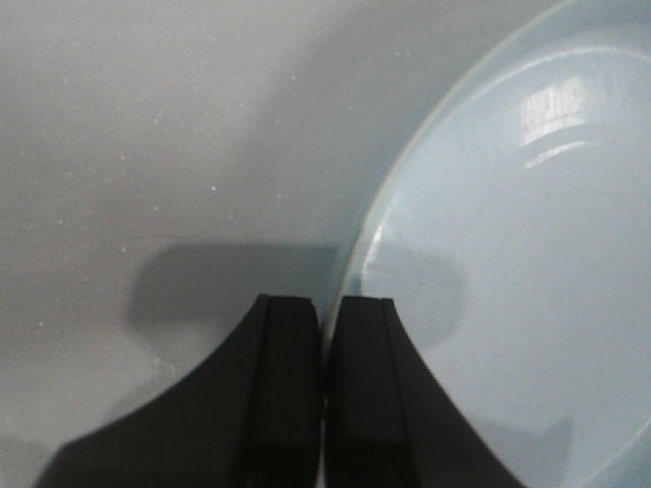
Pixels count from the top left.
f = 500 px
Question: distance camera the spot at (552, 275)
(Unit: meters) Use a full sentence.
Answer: The range from the camera to the spot at (552, 275) is 0.157 meters.

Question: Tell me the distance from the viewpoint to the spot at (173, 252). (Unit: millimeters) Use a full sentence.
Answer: The spot at (173, 252) has a depth from the camera of 125 millimeters.

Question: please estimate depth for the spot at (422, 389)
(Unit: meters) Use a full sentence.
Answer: Along the camera's viewing axis, the spot at (422, 389) is 0.084 meters out.

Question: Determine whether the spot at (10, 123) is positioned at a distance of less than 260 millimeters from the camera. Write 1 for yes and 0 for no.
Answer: 1

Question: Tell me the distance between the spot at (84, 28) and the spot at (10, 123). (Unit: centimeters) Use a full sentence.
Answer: Taking depth into account, the spot at (84, 28) and the spot at (10, 123) are 2.6 centimeters apart.

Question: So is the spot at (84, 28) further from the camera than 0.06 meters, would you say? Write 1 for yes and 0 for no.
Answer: 1

